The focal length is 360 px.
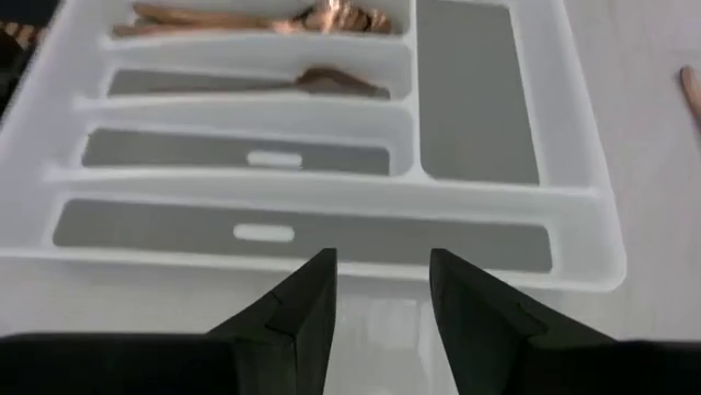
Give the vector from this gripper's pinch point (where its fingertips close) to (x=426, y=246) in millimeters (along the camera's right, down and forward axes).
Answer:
(44, 15, 143)

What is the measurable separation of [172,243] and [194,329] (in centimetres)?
6.1

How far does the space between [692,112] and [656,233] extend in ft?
0.43

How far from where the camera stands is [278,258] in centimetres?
24.4

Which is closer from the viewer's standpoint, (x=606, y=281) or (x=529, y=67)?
(x=606, y=281)

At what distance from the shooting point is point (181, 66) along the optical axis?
0.973 ft

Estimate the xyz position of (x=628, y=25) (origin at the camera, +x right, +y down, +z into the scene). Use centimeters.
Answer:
(27.7, -17.4, 35.0)

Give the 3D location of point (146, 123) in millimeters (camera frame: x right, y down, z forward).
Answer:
(-158, -59, 273)

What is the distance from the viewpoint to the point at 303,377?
0.06 m

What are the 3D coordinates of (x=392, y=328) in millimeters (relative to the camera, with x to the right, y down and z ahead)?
(28, 85, 233)

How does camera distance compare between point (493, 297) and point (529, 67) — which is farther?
point (529, 67)

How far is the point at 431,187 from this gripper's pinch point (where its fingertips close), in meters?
0.13

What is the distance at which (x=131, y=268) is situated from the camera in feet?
0.79

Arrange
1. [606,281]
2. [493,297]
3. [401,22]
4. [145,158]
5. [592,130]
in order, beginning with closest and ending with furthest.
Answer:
[493,297] < [606,281] < [592,130] < [145,158] < [401,22]

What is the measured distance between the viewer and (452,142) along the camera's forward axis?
286 mm

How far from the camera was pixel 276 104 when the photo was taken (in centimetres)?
25.1

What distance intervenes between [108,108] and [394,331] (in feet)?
0.86

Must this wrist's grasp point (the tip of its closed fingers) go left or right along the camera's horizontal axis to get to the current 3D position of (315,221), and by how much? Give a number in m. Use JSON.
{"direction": "left", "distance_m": 0.035}

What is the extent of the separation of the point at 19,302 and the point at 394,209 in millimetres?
256

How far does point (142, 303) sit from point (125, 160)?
0.11m

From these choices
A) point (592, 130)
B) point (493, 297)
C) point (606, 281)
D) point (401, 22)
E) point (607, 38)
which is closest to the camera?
point (493, 297)

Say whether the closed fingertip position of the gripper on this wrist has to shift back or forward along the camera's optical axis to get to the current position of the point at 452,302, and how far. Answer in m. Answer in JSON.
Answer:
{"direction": "back", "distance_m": 0.023}

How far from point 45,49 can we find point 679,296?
1.564 ft

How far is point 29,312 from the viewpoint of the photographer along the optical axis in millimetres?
227

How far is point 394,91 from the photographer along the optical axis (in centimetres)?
29.5

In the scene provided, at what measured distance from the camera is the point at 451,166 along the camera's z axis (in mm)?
278

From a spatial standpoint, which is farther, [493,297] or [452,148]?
[452,148]
